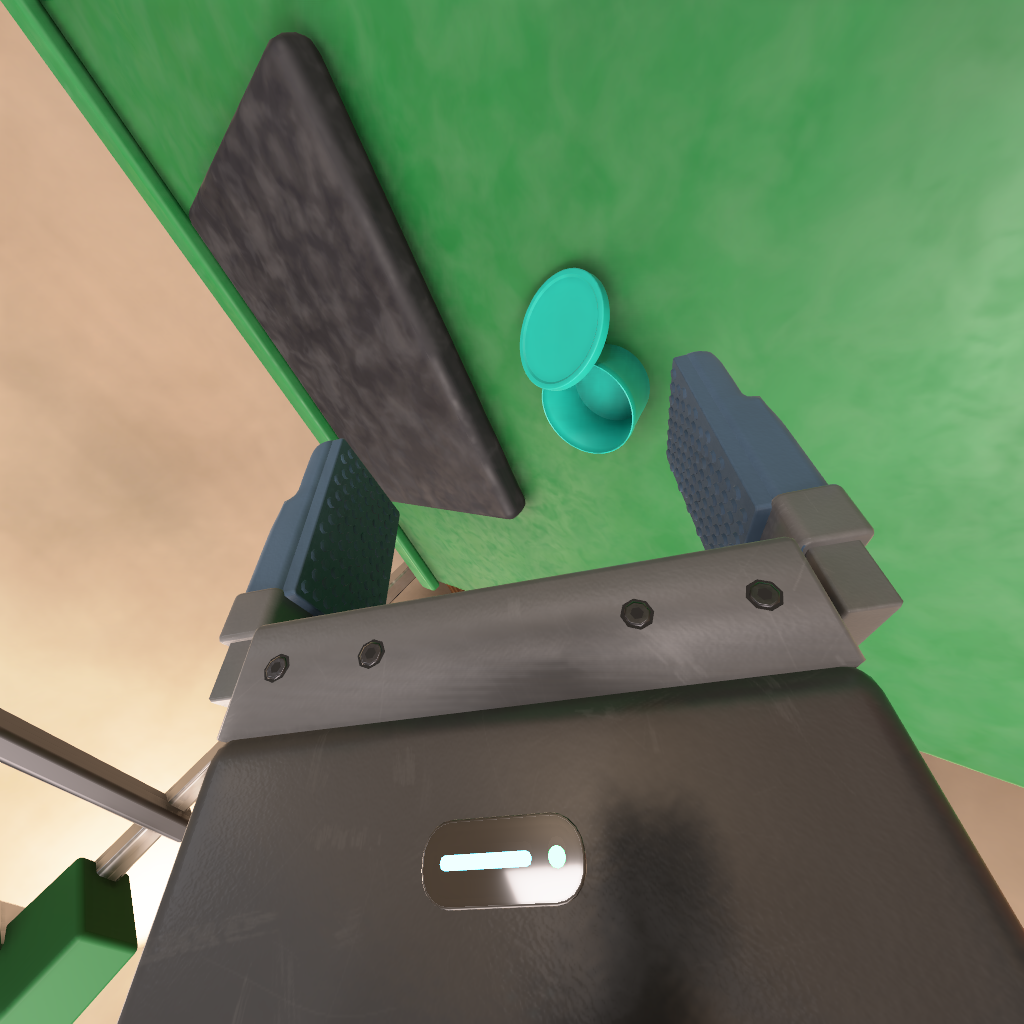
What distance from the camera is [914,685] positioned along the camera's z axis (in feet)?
1.45

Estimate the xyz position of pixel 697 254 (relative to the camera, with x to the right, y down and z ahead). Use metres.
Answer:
(0.139, -0.193, 0.309)

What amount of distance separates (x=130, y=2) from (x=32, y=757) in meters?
1.10

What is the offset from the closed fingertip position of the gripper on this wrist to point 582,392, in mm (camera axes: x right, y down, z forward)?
(76, -110, 320)

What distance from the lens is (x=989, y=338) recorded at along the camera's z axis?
0.819 ft

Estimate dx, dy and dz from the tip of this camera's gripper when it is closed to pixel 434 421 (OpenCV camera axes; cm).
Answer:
(-10.7, -10.5, 43.9)

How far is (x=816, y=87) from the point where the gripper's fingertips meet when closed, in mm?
289

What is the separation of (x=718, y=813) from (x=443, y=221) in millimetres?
505

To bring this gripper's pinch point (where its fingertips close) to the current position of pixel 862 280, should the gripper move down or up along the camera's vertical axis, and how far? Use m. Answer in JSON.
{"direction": "up", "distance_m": 0.129}

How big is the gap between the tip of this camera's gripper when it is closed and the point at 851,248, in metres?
0.29

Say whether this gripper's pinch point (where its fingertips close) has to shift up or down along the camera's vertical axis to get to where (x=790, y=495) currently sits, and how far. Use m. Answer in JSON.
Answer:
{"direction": "down", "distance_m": 0.017}

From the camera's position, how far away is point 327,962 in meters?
0.04

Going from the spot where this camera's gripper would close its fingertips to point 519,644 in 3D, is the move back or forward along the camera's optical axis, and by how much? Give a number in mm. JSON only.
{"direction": "back", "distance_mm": 67}

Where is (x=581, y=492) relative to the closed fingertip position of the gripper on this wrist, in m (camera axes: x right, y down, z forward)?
(0.094, -0.006, 0.430)

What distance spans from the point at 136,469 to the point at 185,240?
105.9 cm

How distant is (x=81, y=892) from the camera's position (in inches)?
29.70

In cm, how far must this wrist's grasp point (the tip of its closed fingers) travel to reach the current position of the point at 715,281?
28.6

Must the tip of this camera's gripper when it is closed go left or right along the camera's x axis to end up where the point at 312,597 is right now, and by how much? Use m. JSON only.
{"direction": "left", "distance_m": 0.047}

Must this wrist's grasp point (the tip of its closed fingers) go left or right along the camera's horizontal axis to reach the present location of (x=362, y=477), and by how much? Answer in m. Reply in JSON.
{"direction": "left", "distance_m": 0.047}

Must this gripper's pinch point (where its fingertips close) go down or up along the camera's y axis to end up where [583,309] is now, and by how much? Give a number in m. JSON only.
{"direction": "up", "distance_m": 0.154}
